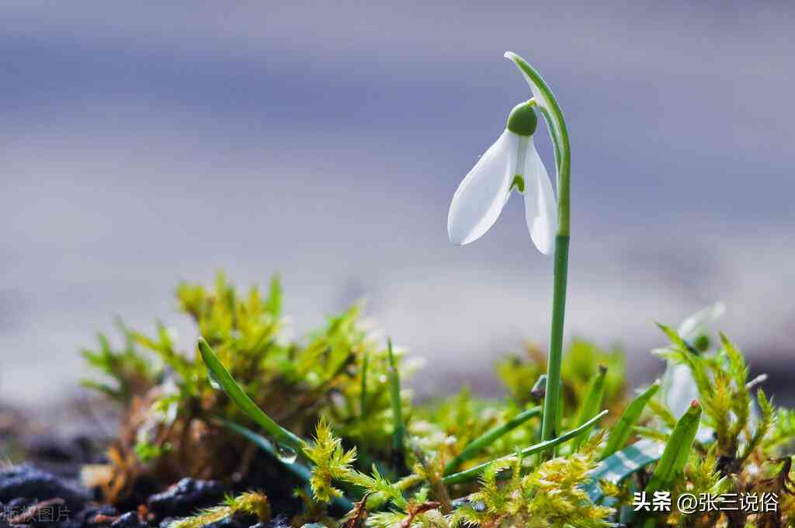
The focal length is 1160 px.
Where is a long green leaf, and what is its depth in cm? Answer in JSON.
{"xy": [523, 453], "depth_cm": 19.7}
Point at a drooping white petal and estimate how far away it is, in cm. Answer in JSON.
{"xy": [483, 192], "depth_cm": 19.9}
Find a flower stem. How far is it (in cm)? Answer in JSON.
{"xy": [562, 242], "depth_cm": 19.3}
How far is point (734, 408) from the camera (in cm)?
21.2
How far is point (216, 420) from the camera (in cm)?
25.7
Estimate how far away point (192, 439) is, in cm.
26.4
